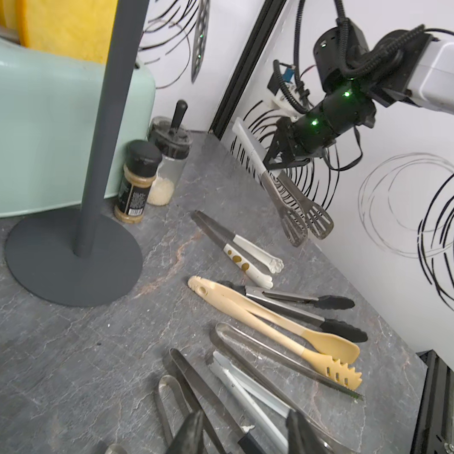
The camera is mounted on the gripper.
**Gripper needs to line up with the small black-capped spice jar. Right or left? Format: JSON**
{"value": "left"}

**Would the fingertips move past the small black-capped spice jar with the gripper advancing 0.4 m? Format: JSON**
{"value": true}

